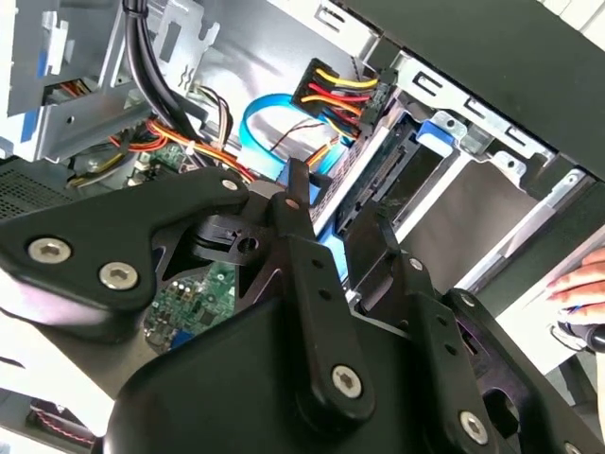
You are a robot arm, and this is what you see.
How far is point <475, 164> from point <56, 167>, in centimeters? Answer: 37.7 cm.
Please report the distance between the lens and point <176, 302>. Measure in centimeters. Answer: 42.4 cm.
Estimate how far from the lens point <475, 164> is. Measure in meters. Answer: 0.285 m.
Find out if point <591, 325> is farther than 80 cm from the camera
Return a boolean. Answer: False
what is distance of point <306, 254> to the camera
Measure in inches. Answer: 3.5 in.
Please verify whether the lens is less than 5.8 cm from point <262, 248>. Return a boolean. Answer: False
